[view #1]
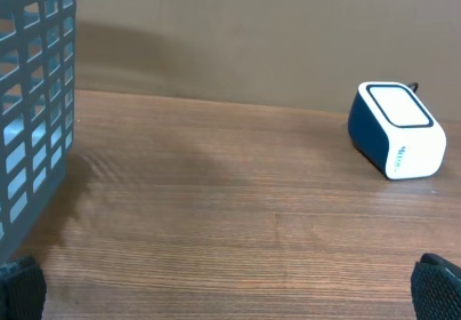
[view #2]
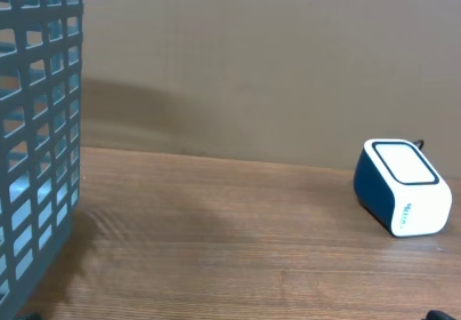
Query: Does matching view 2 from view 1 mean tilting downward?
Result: no
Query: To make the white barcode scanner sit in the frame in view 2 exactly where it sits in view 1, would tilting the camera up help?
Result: no
